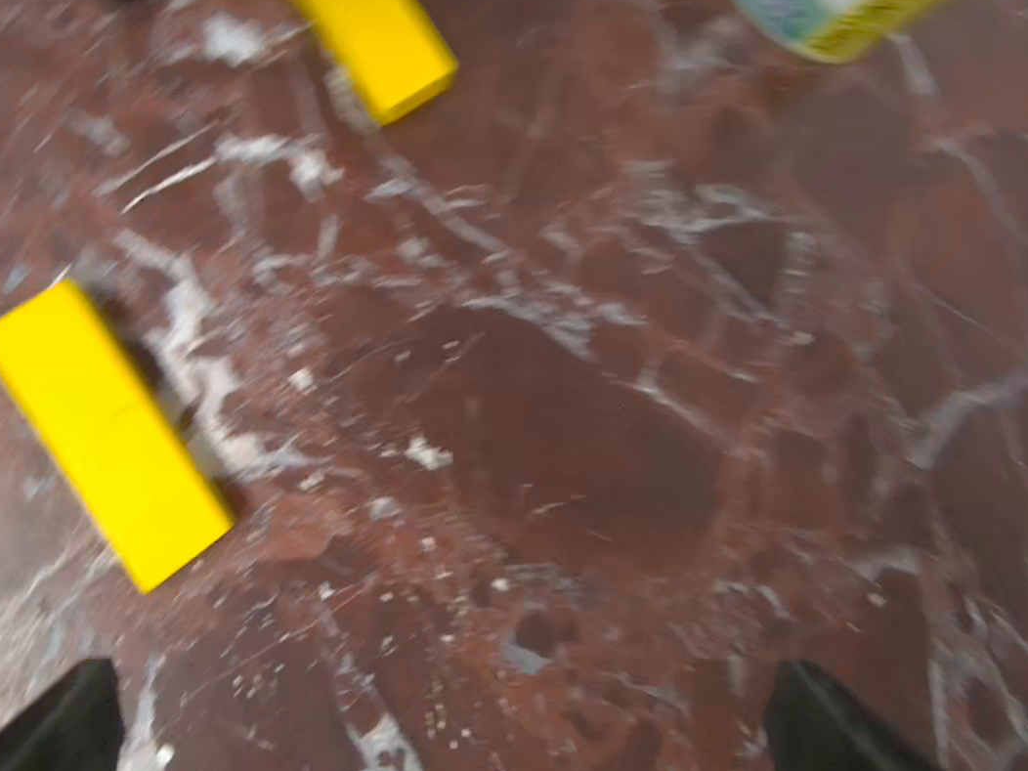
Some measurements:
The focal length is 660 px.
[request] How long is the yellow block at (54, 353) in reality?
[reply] 3.6 inches
